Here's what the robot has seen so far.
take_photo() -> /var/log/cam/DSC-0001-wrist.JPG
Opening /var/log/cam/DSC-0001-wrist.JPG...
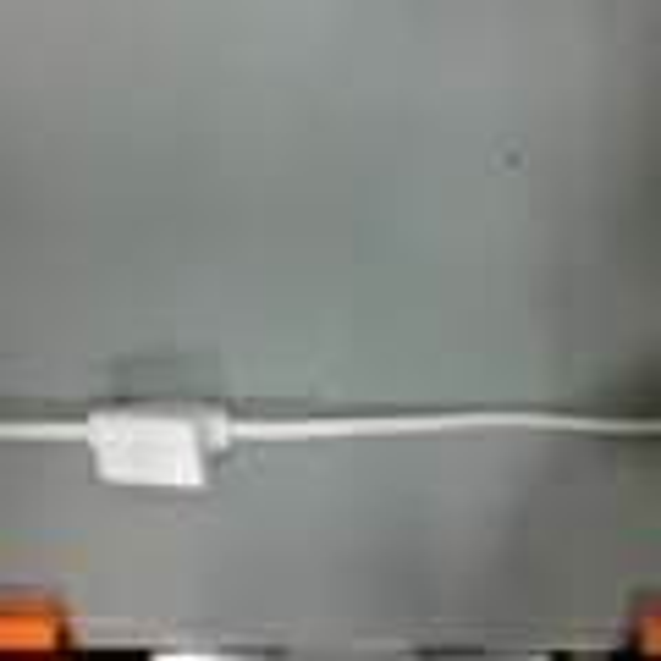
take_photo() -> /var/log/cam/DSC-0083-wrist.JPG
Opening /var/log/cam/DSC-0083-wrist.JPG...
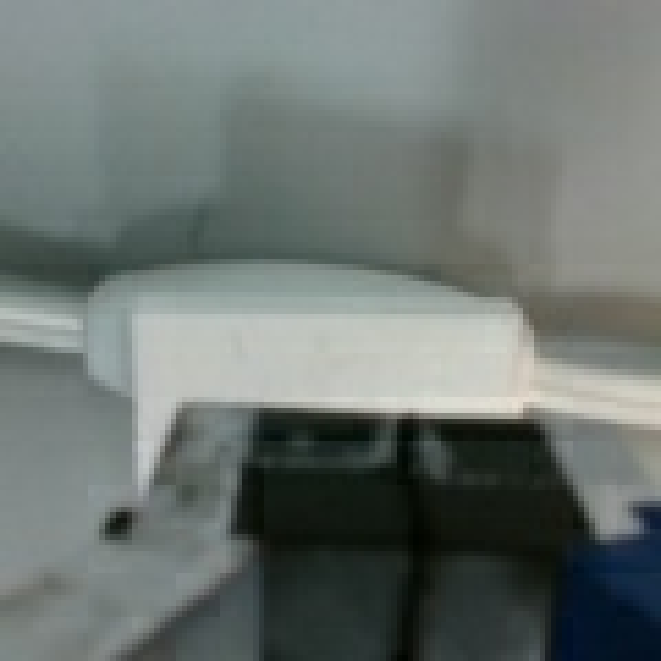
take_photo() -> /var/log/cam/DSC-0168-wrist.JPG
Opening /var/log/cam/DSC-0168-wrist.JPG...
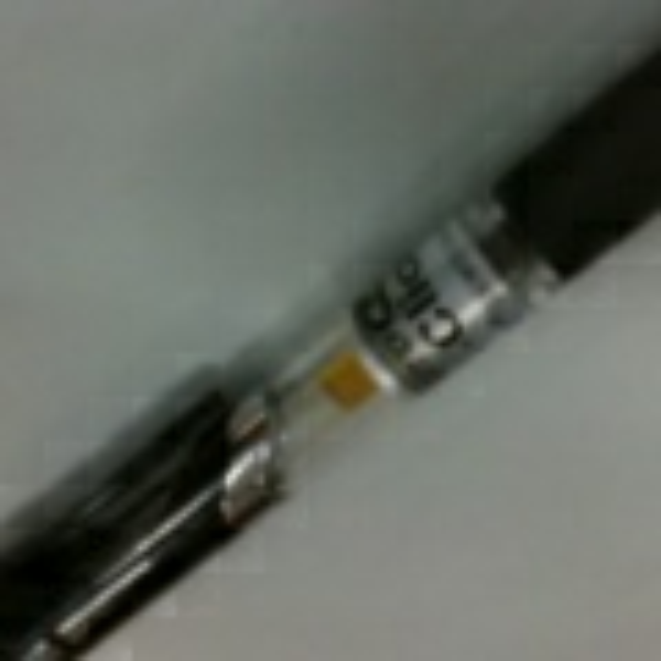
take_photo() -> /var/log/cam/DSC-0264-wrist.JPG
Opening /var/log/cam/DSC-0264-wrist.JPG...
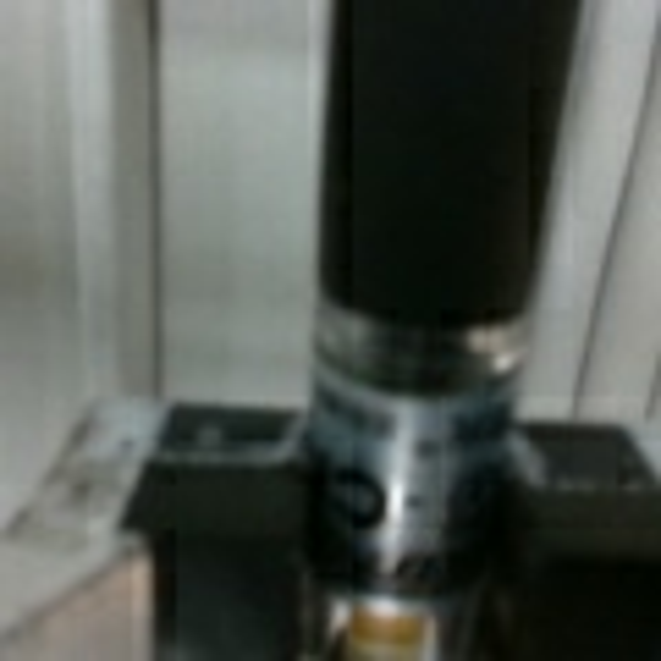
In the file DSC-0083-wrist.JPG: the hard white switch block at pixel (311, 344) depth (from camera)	3.7 inches
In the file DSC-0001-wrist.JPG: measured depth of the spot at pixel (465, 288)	12.9 inches
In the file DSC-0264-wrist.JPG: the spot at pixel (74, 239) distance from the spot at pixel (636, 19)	3.5 inches
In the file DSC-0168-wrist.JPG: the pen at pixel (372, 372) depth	3.2 inches
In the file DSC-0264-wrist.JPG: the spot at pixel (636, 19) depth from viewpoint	4.0 inches
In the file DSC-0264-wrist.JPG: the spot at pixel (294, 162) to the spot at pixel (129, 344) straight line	1.4 inches
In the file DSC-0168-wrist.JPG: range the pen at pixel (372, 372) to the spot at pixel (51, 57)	1.7 inches
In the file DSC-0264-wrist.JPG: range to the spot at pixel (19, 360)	5.6 inches
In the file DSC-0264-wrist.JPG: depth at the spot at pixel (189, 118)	4.8 inches
